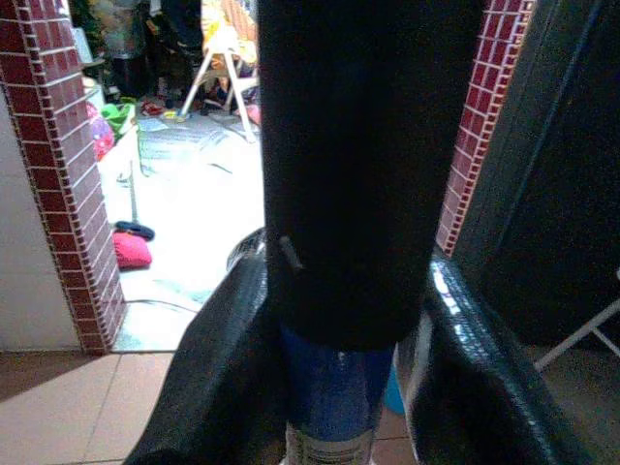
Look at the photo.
(1) which of the spot at pixel 424,323 and the spot at pixel 472,159 does the camera see from farther away
Solution: spot at pixel 472,159
(2) Order the spot at pixel 494,248 and the spot at pixel 196,329 by distance to the camera: which is closest?
Solution: spot at pixel 196,329
(3) Depth estimate for the spot at pixel 482,325, please. I need it in centimetres. Leave out the unit.
Solution: 6.3
(4) depth from camera for the spot at pixel 133,325
I need it in centimetres. Leave out the unit.
Solution: 112.6
(5) Could you estimate how far the spot at pixel 460,358 is from the camera in centimetres? Leave out the unit.
Solution: 5.9
